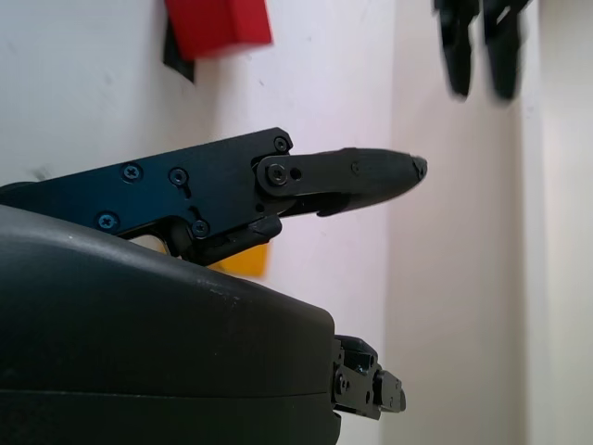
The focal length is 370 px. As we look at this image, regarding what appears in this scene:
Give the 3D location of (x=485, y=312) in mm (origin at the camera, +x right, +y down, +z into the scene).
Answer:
(241, 119, 481)

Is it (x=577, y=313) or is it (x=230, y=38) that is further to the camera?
(x=577, y=313)

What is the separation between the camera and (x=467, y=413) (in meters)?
0.469

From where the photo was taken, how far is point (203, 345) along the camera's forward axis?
2.48 inches

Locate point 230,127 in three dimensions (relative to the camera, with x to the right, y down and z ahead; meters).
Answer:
(-0.054, -0.070, 0.267)

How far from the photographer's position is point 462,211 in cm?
51.9

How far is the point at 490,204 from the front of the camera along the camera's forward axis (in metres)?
0.503

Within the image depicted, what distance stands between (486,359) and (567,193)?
0.943 ft

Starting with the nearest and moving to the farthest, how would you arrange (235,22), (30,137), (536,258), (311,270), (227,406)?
(227,406), (30,137), (235,22), (311,270), (536,258)

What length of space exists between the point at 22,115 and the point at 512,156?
1.774 ft

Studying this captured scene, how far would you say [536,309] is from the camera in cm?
45.2

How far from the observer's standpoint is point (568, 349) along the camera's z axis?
51.8 centimetres

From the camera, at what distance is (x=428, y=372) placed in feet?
1.641

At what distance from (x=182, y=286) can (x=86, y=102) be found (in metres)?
0.156

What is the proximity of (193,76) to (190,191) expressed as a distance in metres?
0.184

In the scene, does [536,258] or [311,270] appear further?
[536,258]

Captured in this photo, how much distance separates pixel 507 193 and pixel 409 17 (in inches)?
13.88

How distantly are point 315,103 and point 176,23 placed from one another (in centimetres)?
19.5

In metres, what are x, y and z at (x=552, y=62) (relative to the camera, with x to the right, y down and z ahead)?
(0.404, -0.261, 0.586)

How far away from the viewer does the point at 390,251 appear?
1.830ft

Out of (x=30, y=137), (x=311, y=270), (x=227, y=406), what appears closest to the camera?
(x=227, y=406)

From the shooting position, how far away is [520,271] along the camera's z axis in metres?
0.469

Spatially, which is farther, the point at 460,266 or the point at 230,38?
the point at 460,266
